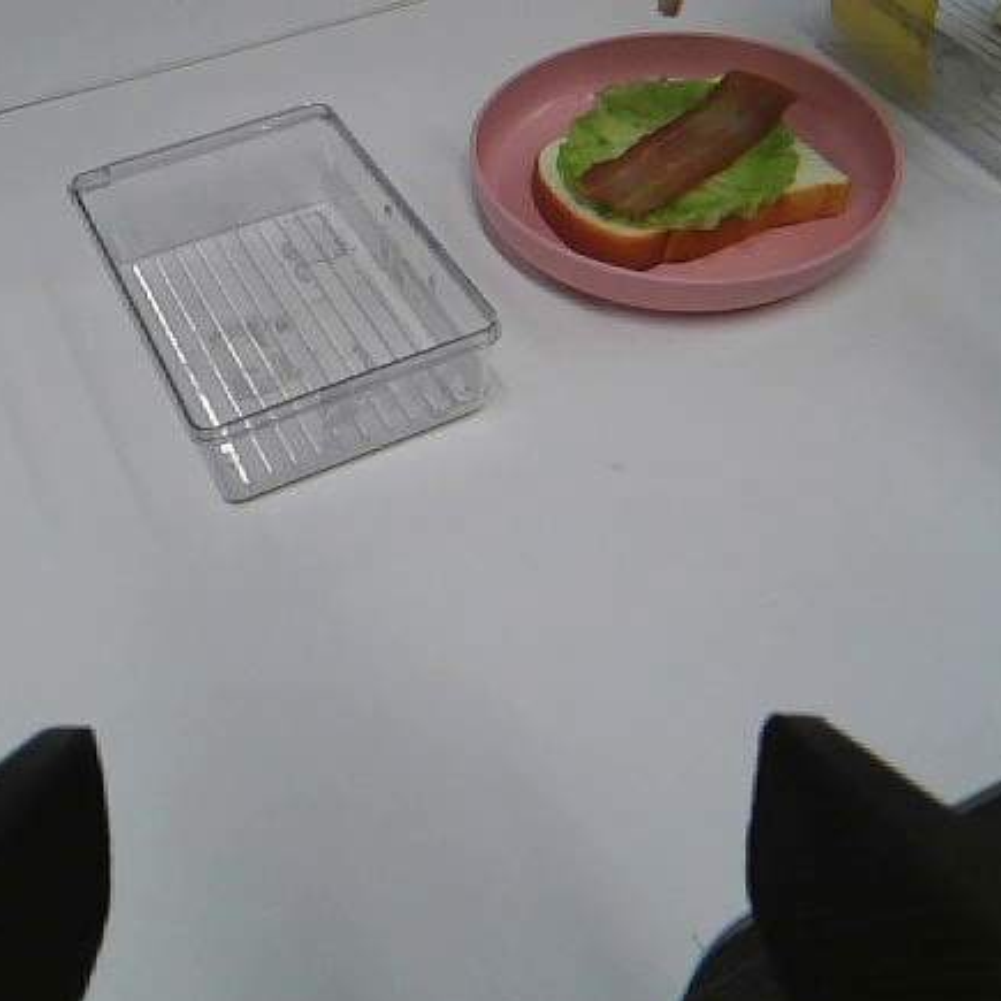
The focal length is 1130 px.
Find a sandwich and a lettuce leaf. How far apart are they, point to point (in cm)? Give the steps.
Sandwich: at (675, 171), depth ~ 54.7 cm
Lettuce leaf: at (629, 109), depth ~ 58.6 cm
Gap across the image ~ 4.6 cm
Depth gap = 58.6 - 54.7 = 3.9 cm
Straight-line distance = sqrt(gap across the image**2 + depth gap**2) = sqrt(4.6**2 + 3.9**2) = 6.0 cm
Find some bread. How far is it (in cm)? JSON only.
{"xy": [820, 194], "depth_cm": 55.2}
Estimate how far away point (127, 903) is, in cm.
36.2
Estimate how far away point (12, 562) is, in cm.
45.1
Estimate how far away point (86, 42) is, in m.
0.709
